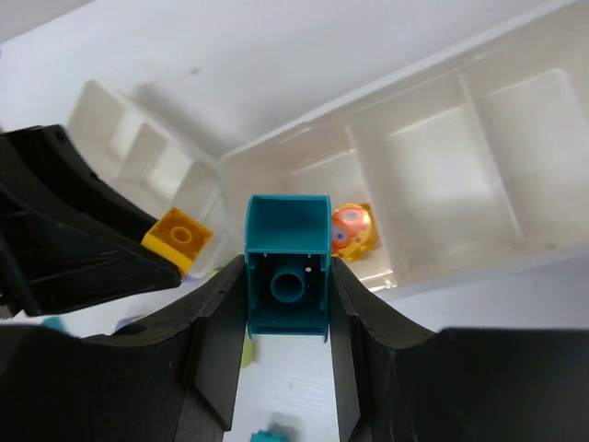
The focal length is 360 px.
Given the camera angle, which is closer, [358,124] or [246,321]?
[246,321]

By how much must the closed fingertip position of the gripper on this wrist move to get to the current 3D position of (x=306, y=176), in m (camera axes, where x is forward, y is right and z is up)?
(0.215, 0.009, 0.061)

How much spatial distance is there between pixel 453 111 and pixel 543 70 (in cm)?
7.0

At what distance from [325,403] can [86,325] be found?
351 millimetres

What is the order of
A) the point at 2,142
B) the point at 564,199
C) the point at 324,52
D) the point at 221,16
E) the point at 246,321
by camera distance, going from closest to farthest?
the point at 246,321 < the point at 2,142 < the point at 564,199 < the point at 324,52 < the point at 221,16

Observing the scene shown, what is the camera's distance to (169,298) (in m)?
0.434

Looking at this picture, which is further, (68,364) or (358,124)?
(358,124)

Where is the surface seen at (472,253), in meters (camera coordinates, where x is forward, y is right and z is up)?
(0.300, 0.142, -0.029)

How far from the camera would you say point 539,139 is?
11.16 inches

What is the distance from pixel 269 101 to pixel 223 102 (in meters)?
0.060

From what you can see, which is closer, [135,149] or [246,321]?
[246,321]

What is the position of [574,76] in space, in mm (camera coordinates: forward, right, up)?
(272, 207, 108)

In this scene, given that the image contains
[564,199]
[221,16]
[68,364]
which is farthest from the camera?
[221,16]

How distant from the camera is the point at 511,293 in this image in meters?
0.291

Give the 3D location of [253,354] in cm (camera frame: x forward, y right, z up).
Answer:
(38.5, -5.3, -14.5)

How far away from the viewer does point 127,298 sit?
0.461 m

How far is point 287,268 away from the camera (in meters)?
0.134

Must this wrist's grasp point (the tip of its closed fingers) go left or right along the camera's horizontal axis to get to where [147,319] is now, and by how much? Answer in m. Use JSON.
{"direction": "left", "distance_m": 0.030}

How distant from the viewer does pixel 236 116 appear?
15.81 inches

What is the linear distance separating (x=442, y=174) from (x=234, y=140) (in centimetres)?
22.2

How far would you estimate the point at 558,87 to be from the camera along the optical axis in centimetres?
27.9

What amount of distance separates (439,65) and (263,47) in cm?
21.9

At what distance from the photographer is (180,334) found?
0.231ft

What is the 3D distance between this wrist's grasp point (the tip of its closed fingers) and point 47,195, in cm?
14.2

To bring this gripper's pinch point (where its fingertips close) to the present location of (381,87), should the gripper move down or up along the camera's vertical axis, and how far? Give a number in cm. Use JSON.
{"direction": "up", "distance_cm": 10.8}

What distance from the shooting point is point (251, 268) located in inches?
5.29

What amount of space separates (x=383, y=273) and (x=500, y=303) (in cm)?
9.7
